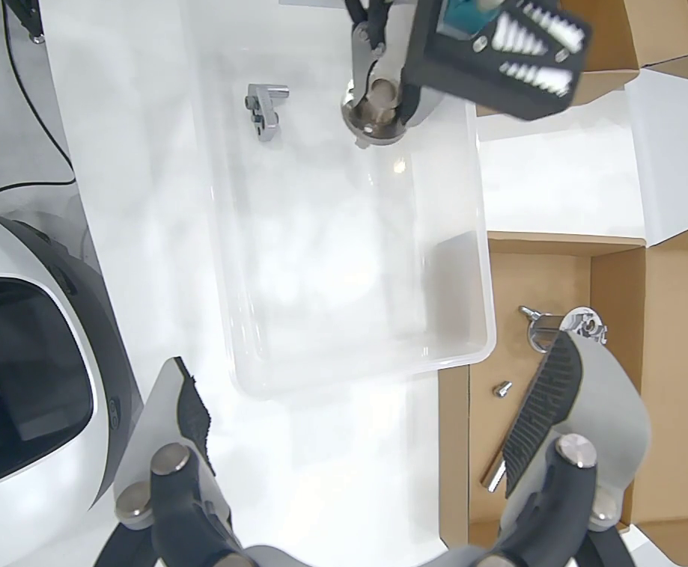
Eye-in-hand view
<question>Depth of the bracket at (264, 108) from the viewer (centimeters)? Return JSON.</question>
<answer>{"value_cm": 32.0}</answer>
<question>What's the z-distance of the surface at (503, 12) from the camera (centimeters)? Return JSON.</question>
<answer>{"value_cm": 12.5}</answer>
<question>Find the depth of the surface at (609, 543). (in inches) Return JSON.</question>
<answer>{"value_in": 2.5}</answer>
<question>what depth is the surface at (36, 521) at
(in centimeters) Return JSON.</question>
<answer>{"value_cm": 52.5}</answer>
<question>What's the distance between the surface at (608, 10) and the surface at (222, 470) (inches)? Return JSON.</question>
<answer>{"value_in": 23.7}</answer>
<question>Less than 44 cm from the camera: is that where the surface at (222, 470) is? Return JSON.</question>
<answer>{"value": true}</answer>
